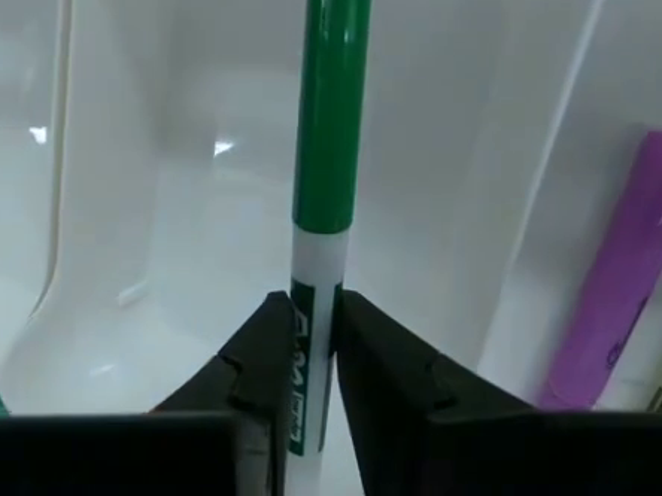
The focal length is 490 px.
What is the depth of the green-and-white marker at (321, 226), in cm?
9.4
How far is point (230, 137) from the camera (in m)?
0.196
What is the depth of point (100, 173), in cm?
17.1
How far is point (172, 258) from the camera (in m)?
0.216
